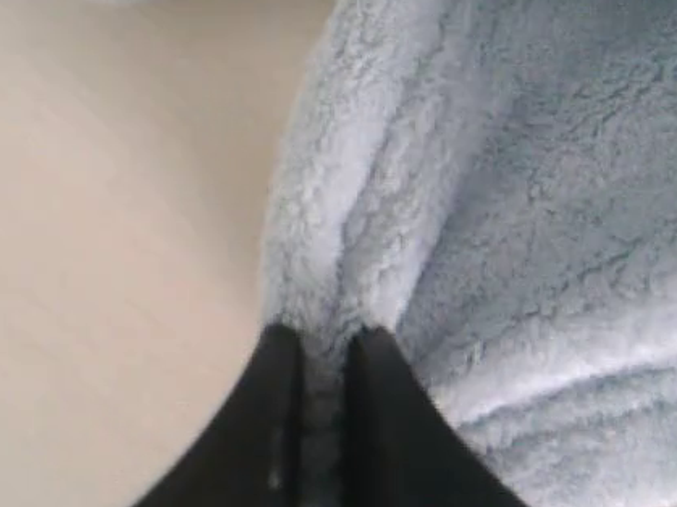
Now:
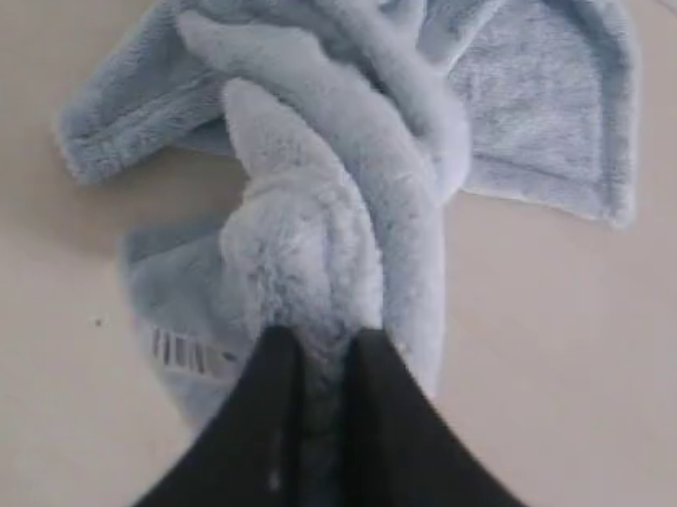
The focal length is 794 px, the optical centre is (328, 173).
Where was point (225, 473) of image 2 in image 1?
on the gripper
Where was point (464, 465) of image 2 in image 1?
on the gripper
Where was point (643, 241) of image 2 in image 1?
out of view
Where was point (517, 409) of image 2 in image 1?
out of view
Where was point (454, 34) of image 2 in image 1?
out of view
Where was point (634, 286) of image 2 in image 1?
out of view
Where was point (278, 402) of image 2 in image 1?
on the gripper
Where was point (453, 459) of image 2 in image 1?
on the gripper
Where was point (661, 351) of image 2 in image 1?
out of view
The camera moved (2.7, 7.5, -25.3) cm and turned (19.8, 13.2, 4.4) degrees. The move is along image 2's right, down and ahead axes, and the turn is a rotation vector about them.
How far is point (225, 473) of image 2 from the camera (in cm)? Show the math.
Match in image 1: it moves with the camera, so can't triangulate
Estimated depth ≈ 7.8 cm
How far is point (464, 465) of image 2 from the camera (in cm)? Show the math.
Match in image 1: it moves with the camera, so can't triangulate
Estimated depth ≈ 8.1 cm
